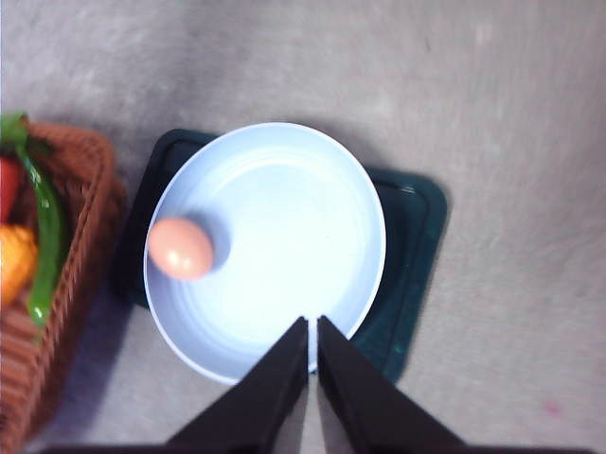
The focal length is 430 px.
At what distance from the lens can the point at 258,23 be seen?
1.303ft

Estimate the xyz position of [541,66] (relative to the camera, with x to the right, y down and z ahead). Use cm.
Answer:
(16.7, -11.6, 31.3)

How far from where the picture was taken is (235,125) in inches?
15.12

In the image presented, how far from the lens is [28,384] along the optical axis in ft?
1.091

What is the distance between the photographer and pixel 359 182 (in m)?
0.306

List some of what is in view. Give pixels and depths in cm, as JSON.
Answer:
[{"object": "plate", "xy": [285, 189], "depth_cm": 34.5}]

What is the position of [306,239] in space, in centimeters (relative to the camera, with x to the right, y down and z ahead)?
(-0.4, 1.1, 33.4)

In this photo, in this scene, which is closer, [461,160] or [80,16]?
[461,160]

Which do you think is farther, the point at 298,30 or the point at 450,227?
the point at 298,30

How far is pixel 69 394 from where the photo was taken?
1.250 feet

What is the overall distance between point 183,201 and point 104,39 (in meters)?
0.230

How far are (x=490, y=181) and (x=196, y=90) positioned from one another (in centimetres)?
27.3

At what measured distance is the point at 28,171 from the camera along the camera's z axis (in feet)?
1.256

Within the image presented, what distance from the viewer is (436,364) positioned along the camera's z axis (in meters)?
0.297

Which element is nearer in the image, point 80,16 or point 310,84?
point 310,84

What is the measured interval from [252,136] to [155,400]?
0.231 meters

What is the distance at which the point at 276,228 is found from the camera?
343 millimetres

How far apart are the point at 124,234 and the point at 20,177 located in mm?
114
